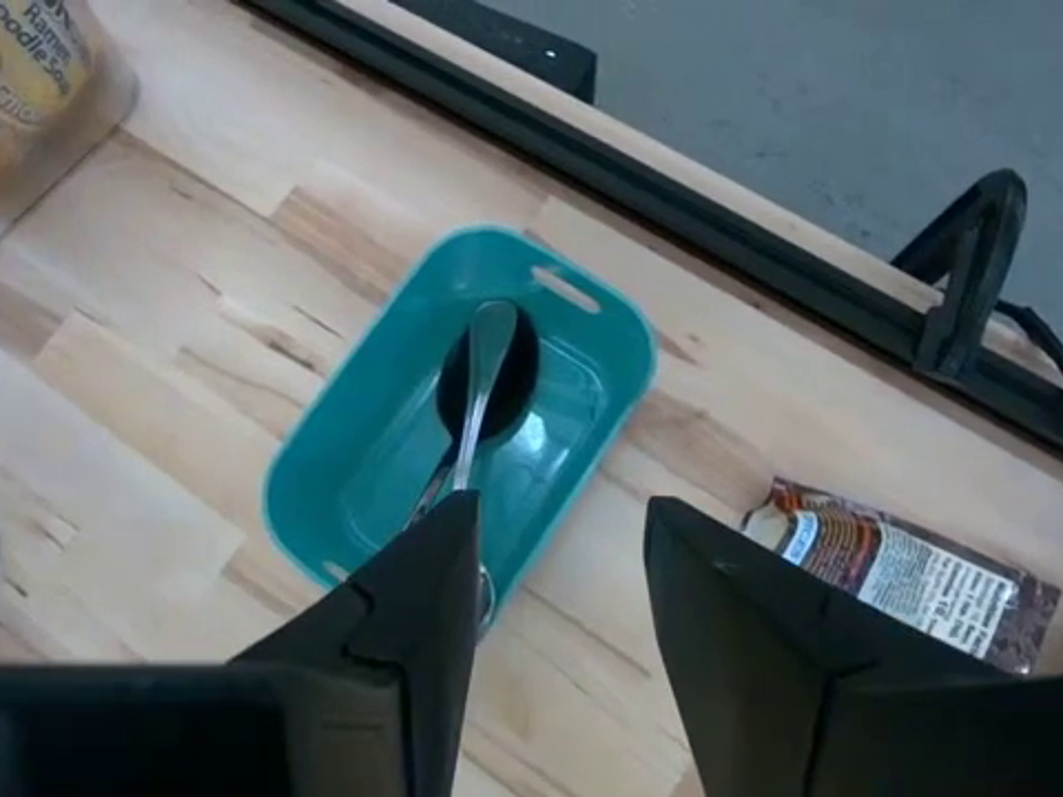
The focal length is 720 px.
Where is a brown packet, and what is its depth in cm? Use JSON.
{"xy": [898, 563], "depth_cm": 30.0}
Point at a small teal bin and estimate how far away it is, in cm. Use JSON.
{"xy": [457, 432], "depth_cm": 31.4}
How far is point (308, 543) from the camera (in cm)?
28.3
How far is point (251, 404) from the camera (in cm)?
34.6
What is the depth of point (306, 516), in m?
0.29
